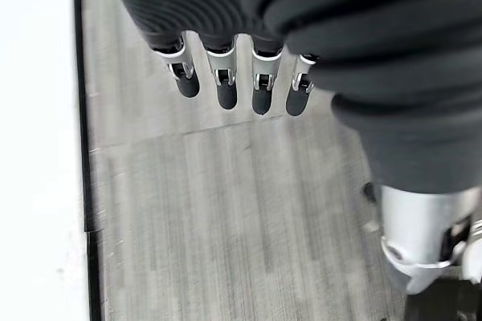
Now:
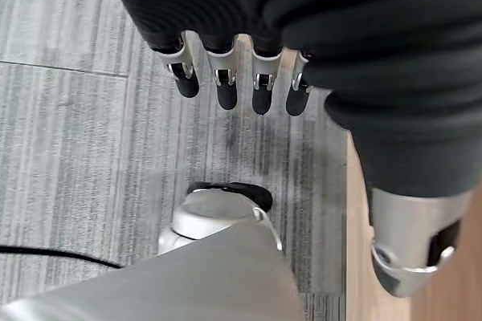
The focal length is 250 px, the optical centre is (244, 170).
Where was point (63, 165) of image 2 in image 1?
[259, 189]
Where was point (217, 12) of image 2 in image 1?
on the gripper
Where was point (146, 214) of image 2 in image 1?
[324, 214]
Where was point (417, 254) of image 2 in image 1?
on the gripper
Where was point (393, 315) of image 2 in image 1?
out of view
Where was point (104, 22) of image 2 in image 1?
hidden
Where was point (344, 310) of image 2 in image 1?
out of view
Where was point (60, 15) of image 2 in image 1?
hidden
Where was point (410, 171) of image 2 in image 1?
on the gripper
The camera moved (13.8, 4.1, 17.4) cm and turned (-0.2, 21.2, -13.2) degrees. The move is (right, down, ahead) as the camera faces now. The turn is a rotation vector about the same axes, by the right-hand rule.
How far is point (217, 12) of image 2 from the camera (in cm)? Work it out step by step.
Match in image 1: it moves with the camera, so can't triangulate
Estimated depth ≈ 7.3 cm
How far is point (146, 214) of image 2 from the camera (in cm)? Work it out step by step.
Match in image 1: (324, 214)
Lens distortion: small
Corrected for the turn = (324, 214) rotated by (0.2, -21.2, 13.2) degrees = (218, 217)
Shift in x = 218 − 146 = 72 px
Pixels from centre = 218 − 244 = -26 px
Depth = (focal length × move right − pixels from centre × move ahead) ÷ shift = (250 × 13.8 − (-26) × 17.4) ÷ 72 = (3450 − (-452.4)) ÷ 72 = 3902.4 ÷ 72 = 54.2 cm
